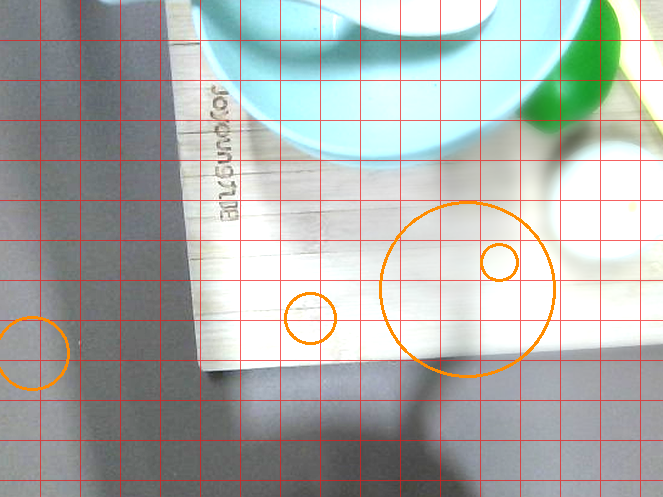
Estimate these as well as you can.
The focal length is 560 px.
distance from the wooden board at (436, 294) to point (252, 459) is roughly 14.6 cm
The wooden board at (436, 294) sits 31.0 cm from the camera.
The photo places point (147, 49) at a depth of 29.7 cm.
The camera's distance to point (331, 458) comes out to 33.5 cm.
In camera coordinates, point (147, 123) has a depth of 30.3 cm.
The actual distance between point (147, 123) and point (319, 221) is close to 10.7 cm.
